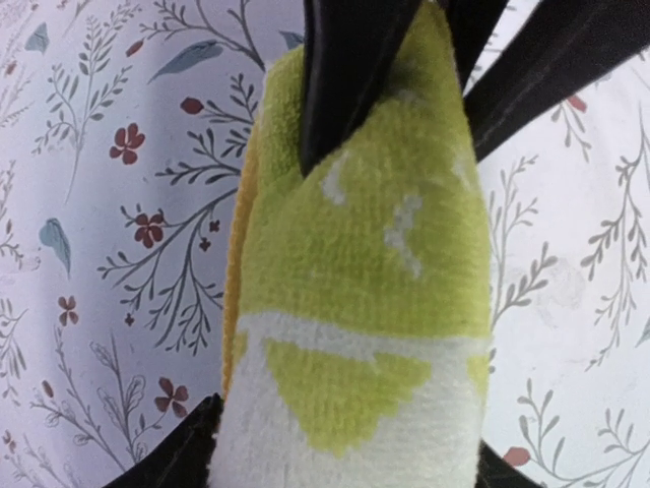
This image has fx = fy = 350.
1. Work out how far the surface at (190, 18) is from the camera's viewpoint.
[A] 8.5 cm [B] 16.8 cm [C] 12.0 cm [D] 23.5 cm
C
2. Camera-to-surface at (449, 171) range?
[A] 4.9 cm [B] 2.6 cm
A
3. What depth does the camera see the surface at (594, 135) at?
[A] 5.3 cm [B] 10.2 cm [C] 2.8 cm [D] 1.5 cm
B
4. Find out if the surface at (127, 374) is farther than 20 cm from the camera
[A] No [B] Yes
A
